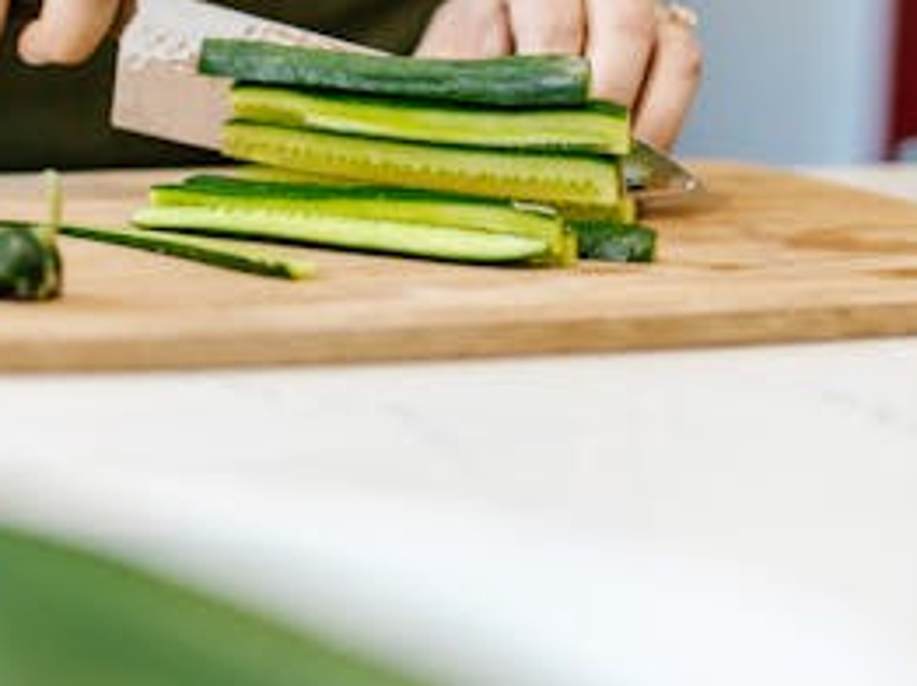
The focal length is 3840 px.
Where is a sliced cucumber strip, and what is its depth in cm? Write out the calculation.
Location: (351, 232)
Edge pixels: (138, 211), (554, 250)
Size in the image = sqrt((554 - 138)^2 + (250 - 211)^2) = 418 px
Actual size: about 11.9 cm
Distance = focal length * actual size / size in the image = 3840 * 11.9 / 418 = 109.3 cm
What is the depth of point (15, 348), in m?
0.96
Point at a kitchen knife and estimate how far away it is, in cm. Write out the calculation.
Location: (204, 96)
Edge pixels: (120, 47), (694, 180)
Size in the image = sqrt((694 - 120)^2 + (180 - 47)^2) = 589 px
Actual size: about 18.2 cm
Distance = focal length * actual size / size in the image = 3840 * 18.2 / 589 = 118.7 cm
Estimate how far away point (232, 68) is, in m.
1.16
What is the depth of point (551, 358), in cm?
101.1
